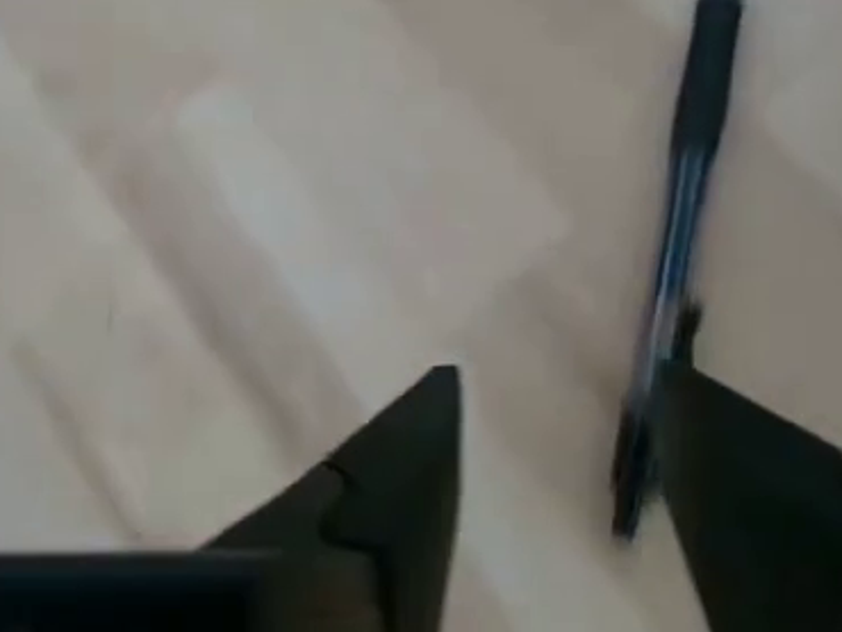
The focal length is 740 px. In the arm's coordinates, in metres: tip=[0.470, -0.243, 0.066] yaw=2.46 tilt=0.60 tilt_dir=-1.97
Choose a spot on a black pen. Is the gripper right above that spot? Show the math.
Black pen: at (702, 101)
Going straight down, the gripper lands at: (582, 401)
Offset right in the image ≈ 0.032 m
Offset up in the image ≈ 0.071 m
Image right, in the arm's axes = (cos(yaw), sin(yaw)) = (cos(2.46), sin(2.46)) = (-0.777, 0.630)
Image up, in the arm's axes = (-sin(yaw), cos(yaw)) = (-0.630, -0.777)
Move = offset right × image right + offset up × image up = 0.032 × (-0.777, 0.630) + 0.071 × (-0.630, -0.777) = (-0.070, -0.035) m
Target = tip + move = (0.470, -0.243) + (-0.070, -0.035) = (0.400, -0.278) m
Length of the move = √((-0.070)² + (-0.035)²) = 0.078 m
Lined up (within 0.02 m)? 0.078 ≥ 0.02, so no
